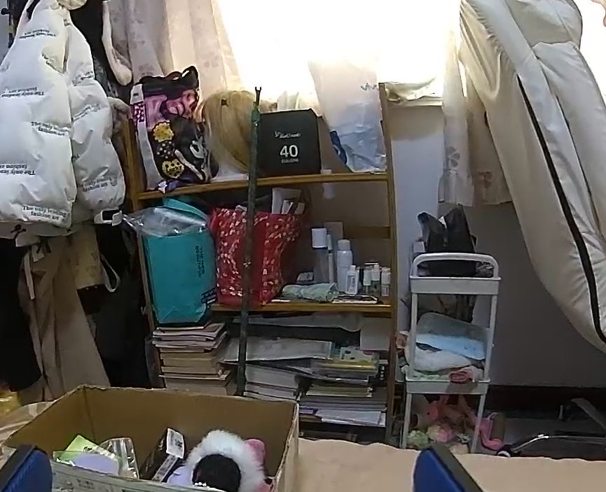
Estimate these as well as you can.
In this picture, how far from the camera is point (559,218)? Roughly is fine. 651mm
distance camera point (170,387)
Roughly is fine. 1159mm
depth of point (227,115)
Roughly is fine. 1090mm
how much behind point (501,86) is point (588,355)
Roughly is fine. 461mm
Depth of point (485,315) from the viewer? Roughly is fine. 1097mm
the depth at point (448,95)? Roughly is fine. 1092mm
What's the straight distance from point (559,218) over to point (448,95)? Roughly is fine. 566mm
